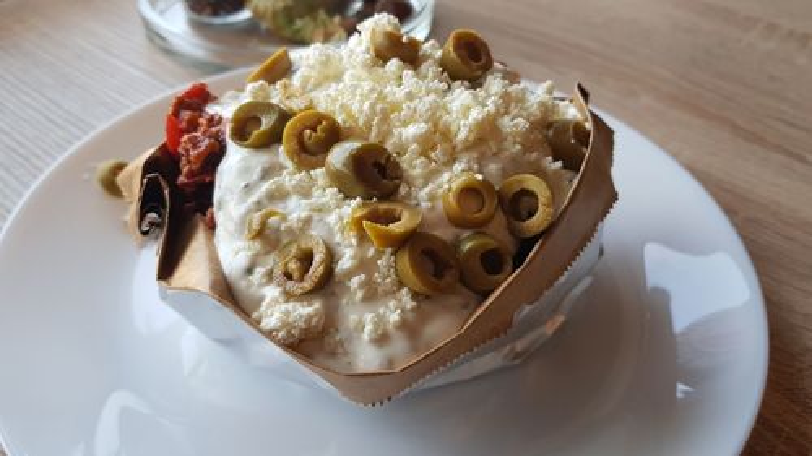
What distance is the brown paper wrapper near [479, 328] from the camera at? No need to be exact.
34 cm
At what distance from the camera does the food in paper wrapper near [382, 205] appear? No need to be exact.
36 cm
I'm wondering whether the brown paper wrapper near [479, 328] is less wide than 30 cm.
yes
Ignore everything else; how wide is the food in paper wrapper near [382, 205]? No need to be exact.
13 cm
